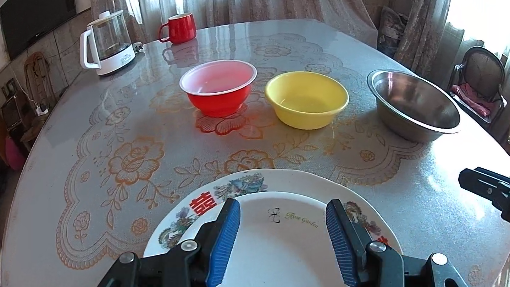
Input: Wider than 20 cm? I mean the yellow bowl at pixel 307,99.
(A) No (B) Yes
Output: (A) No
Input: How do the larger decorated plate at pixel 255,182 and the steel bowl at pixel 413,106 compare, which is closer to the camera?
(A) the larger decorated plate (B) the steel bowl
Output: (A) the larger decorated plate
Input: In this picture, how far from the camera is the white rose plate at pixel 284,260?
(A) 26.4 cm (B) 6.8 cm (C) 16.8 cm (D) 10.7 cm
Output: (C) 16.8 cm
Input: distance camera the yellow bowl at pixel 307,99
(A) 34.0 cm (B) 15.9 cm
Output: (A) 34.0 cm
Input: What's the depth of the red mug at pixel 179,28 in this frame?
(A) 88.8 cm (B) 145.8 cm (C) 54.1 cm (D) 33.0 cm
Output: (C) 54.1 cm
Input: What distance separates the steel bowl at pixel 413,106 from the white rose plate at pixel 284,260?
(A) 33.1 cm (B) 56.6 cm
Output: (A) 33.1 cm
